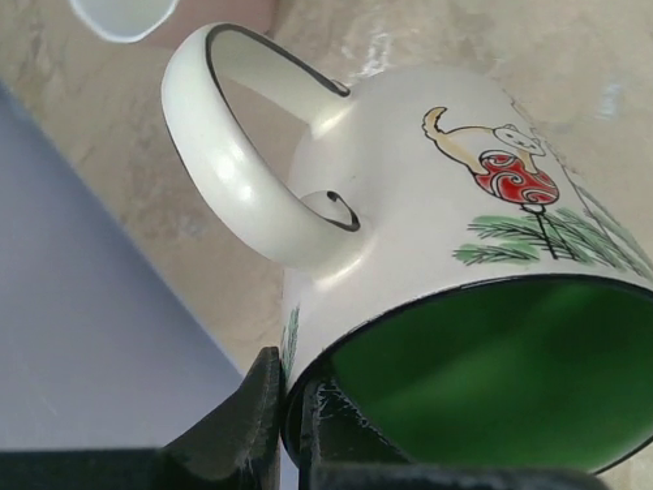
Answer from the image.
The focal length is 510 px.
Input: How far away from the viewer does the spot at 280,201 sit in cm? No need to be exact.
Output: 10
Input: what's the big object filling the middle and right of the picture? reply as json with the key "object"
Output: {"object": "mug"}
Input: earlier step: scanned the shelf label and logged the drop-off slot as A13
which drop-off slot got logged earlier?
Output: slot A13
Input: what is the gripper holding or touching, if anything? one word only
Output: mug
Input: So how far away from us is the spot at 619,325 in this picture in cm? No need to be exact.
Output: 14
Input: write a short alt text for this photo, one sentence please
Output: a cream mug with a green inside and a little animal on a red ornament painted on it, seen up close by a black gripper.
